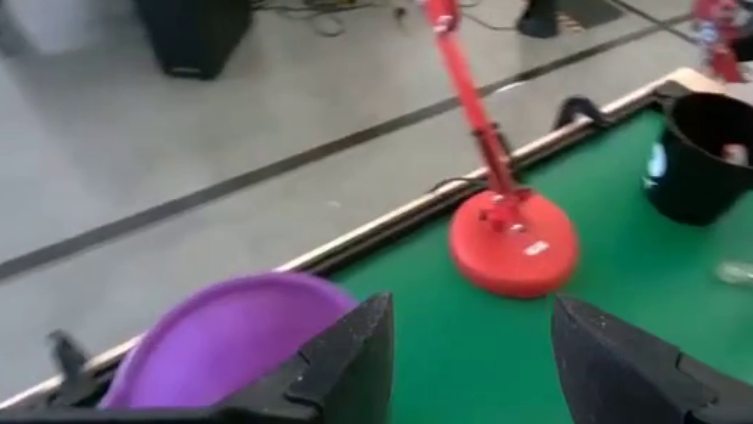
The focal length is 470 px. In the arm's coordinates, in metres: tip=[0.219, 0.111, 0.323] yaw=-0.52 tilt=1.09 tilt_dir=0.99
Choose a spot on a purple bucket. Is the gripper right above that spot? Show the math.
Purple bucket: at (222, 340)
Spot straight below the gripper: below the picture
Error right in the picture: about -0.148 m
Error up in the picture: about 0.117 m
Picture right, in the arm's axes = (cos(yaw), sin(yaw)) = (cos(-0.52), sin(-0.52)) = (0.868, -0.497)
Picture up, in the arm's axes = (-sin(yaw), cos(yaw)) = (0.497, 0.868)
Move = error right * picture right + error up * picture up = -0.148 * (0.868, -0.497) + 0.117 * (0.497, 0.868) = (-0.070, 0.175) m
Target = tip + move = (0.219, 0.111) + (-0.070, 0.175) = (0.149, 0.286) m
Distance to move = sqrt((-0.070)^2 + 0.175^2) = 0.188 m
Lined up (within 0.02 m)? 0.188 >= 0.02, so no
